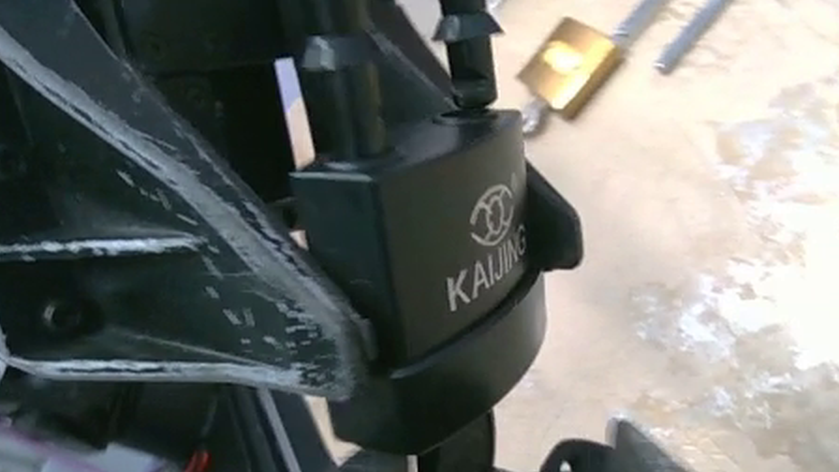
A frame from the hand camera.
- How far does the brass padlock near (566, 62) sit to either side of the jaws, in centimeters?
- Something like 3.0 cm right.
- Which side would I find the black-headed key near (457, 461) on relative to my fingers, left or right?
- Left, I think.
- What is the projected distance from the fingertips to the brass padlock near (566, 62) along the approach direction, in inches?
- I'd say 11.9 in.
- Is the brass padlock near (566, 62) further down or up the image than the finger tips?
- In the image, the brass padlock near (566, 62) appears further up.
